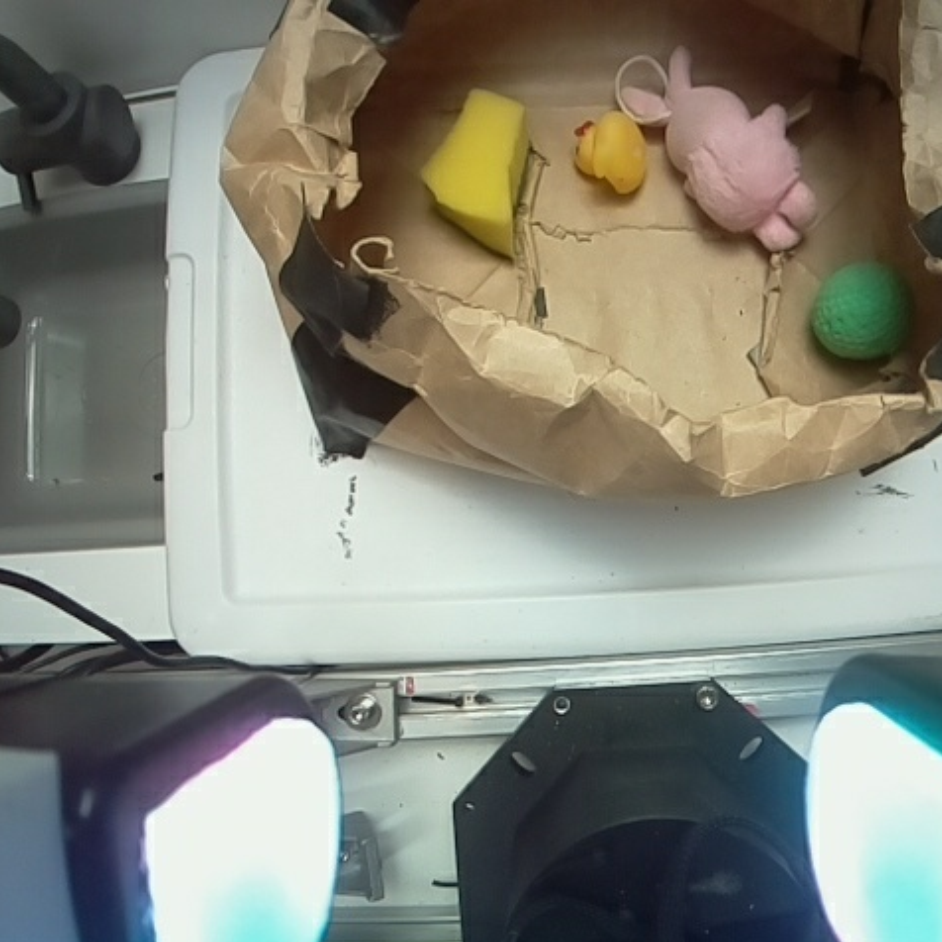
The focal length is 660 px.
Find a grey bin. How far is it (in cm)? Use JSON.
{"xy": [50, 394], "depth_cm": 31.0}
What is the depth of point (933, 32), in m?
0.192
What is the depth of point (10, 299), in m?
0.315
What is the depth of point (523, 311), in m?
0.302
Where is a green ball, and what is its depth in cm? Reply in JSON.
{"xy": [859, 309], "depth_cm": 26.3}
